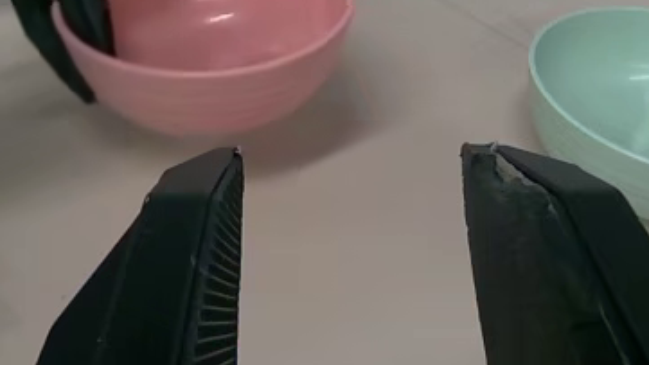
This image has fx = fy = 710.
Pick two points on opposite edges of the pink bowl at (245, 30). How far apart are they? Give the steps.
Actual span ≈ 12.3 cm
Edges: (65, 40), (348, 25)
Span in the image = sqrt((348 - 65)^2 + (40 - 25)^2) = 283 px
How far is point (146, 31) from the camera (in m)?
0.363
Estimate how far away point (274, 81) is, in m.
0.292
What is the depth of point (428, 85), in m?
0.381
